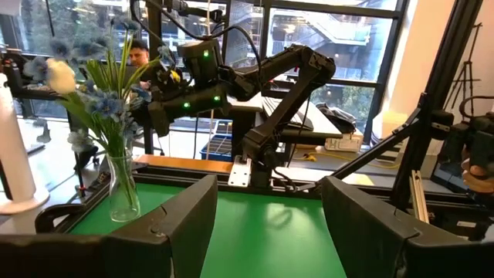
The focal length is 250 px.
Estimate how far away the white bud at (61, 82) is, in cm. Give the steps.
Real size ≈ 4.8 cm
Opposite edges: (60, 60), (62, 94)
Apparent size = √((62 - 60)² + (94 - 60)²) = 34 px
Depth = focal length × real size / apparent size = 250 × 4.8 / 34 = 35.3 cm
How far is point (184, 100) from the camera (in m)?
0.466
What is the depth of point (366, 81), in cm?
322.2
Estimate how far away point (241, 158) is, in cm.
78.5
